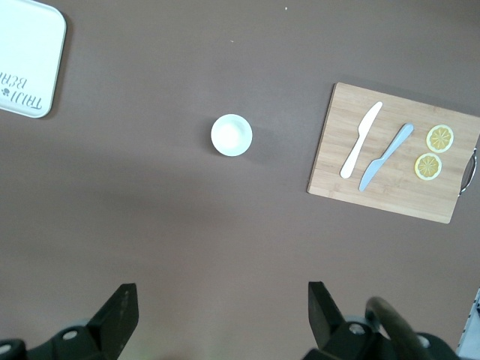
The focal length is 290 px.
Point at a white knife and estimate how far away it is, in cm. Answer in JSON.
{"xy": [365, 124], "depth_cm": 60.9}
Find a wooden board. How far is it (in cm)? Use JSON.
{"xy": [395, 190], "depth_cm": 63.3}
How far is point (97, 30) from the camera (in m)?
0.579
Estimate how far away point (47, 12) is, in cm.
56.6
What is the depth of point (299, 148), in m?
0.624
